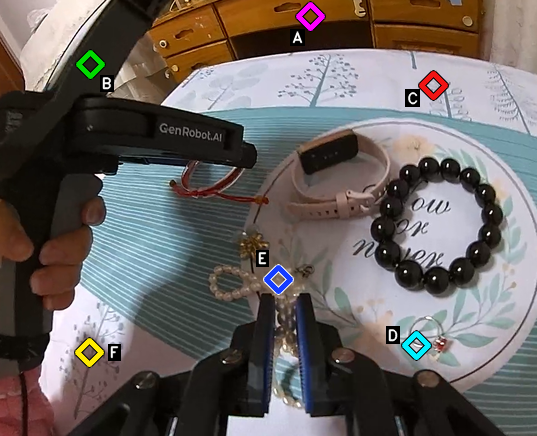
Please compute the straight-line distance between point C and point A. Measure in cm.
approximately 67.1 centimetres
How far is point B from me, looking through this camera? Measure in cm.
approximately 8.3 centimetres
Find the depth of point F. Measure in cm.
approximately 16.8 centimetres
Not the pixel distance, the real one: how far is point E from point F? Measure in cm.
approximately 16.5 centimetres
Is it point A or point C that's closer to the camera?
point C
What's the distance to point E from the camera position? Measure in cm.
approximately 15.5 centimetres
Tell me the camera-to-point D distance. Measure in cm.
approximately 11.1 centimetres
